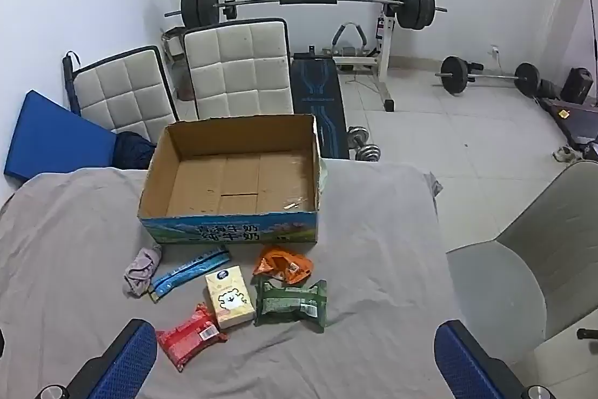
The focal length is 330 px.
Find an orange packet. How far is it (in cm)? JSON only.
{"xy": [282, 267], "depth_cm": 58.1}
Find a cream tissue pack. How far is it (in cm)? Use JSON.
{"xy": [231, 297], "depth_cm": 52.7}
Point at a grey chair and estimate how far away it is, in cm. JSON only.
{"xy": [546, 270], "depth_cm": 80.4}
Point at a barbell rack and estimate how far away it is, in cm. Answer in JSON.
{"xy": [308, 0], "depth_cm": 156.9}
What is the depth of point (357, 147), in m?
1.712
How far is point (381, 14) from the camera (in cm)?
174.6
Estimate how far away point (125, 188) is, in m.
0.712
